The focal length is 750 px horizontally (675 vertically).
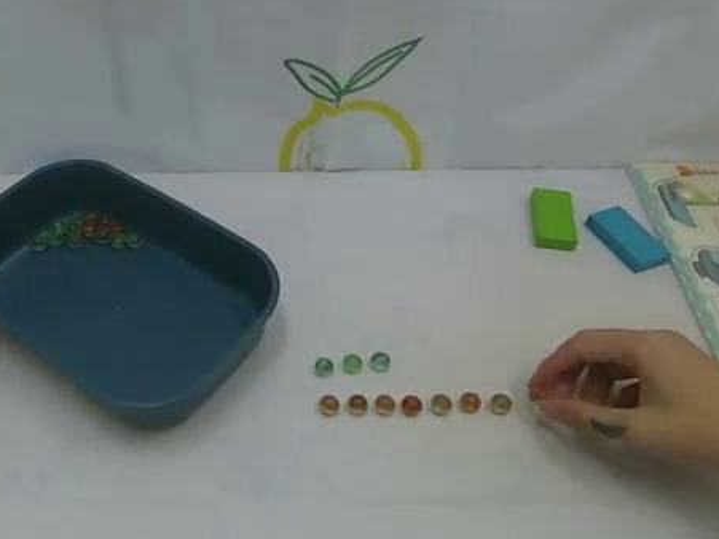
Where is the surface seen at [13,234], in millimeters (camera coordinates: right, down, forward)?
(-294, -30, 599)

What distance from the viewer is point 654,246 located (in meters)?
0.665

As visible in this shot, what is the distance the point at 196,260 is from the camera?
605mm

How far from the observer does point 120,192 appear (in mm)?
613

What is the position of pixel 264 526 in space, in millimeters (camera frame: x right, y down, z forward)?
(-61, 170, 483)

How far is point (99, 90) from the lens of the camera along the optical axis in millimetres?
597

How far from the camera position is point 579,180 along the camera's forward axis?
0.712 m

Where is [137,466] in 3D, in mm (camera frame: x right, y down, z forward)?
(-147, 144, 500)

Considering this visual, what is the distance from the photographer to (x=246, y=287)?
0.593 m

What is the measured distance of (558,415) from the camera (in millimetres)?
543

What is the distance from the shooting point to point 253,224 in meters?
0.638

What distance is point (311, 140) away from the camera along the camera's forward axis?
0.654 m
